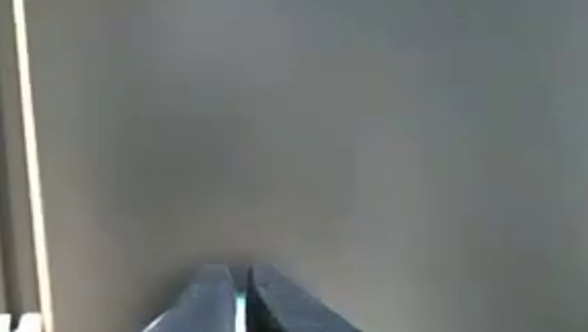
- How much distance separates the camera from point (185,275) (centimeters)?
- It's roughly 24.2 centimeters from the lens.
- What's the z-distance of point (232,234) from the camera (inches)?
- Somewhere near 9.6 inches.
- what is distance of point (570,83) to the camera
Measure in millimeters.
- Around 255 millimeters.
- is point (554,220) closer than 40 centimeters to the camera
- Yes
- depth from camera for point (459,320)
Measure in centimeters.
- It's about 25.3 centimeters away.
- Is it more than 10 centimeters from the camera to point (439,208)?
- Yes
